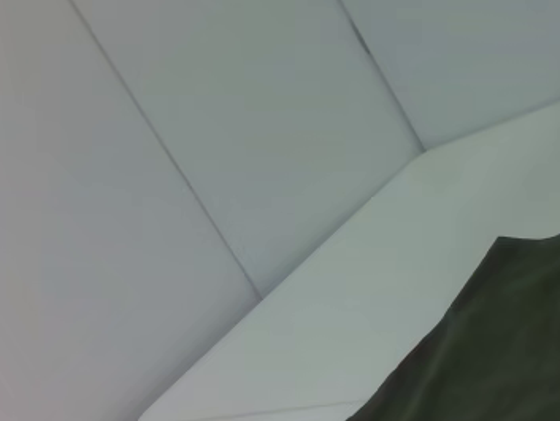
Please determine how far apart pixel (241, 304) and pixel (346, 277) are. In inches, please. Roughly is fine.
7 inches.
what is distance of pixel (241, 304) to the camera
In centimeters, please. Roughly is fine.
118 centimeters.
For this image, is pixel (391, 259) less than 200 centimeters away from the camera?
Yep.
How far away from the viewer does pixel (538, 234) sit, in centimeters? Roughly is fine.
82 centimeters.
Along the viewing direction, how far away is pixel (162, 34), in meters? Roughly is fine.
1.17 meters.
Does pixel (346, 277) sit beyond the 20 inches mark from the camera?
Yep.
